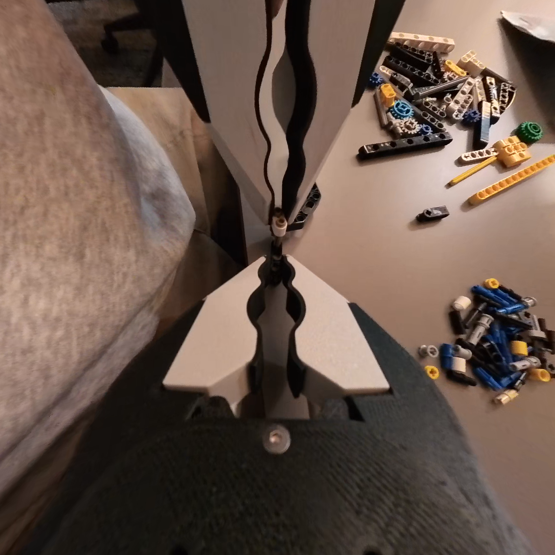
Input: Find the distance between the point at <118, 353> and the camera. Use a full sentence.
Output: Relative to the camera, the point at <118, 353> sits at a depth of 0.121 m.
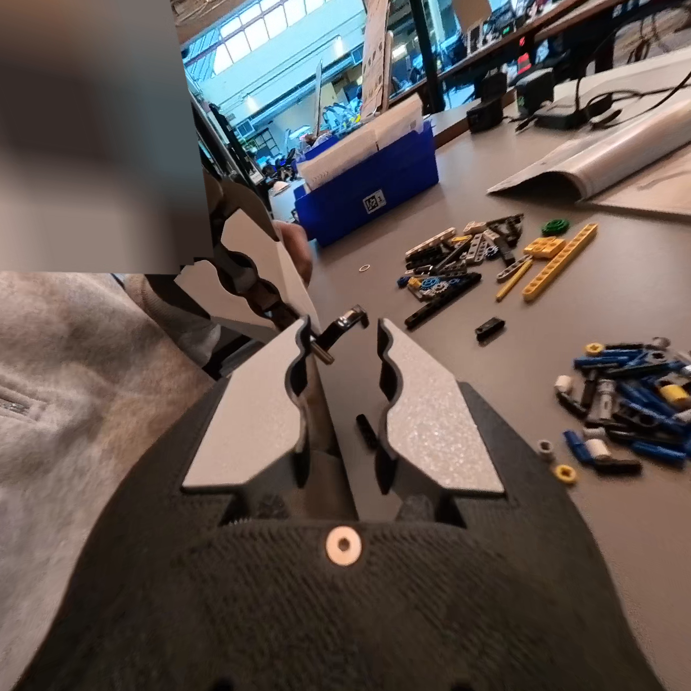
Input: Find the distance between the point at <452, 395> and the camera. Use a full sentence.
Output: Relative to the camera, the point at <452, 395> sits at a depth of 0.087 m.
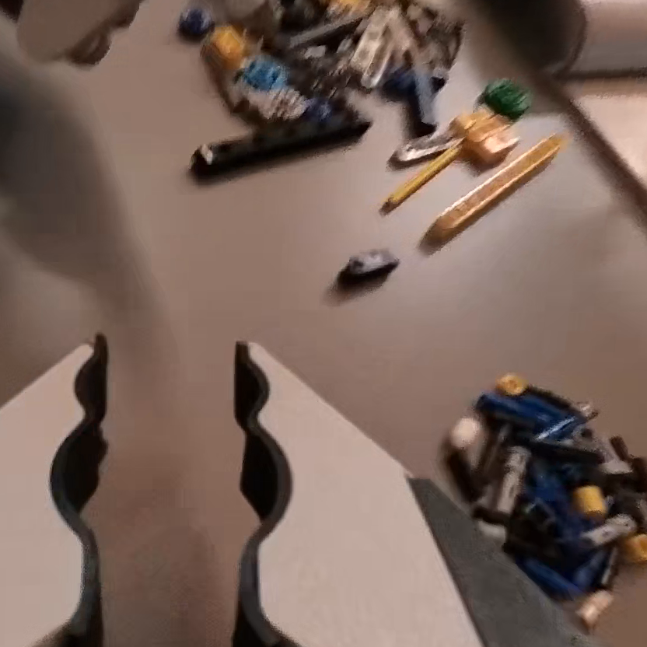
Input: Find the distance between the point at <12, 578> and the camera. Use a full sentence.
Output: Relative to the camera, the point at <12, 578> sits at a depth of 0.066 m.
